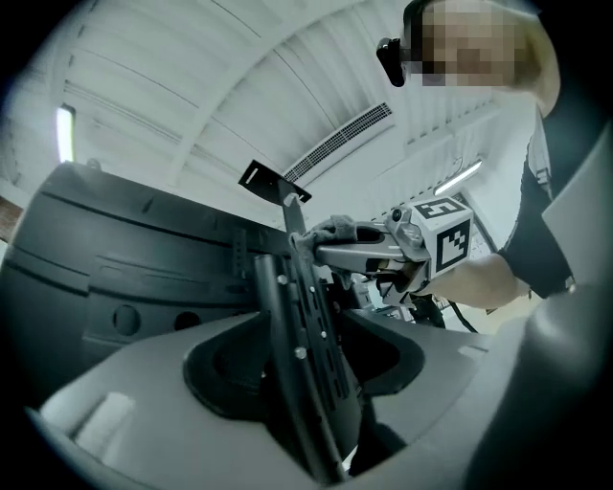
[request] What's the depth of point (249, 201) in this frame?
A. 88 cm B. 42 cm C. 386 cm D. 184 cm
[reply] D
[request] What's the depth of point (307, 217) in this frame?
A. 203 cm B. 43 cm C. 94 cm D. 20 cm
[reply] A
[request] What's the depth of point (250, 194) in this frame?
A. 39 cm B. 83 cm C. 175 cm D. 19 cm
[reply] C
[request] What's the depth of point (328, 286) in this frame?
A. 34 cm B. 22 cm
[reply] A
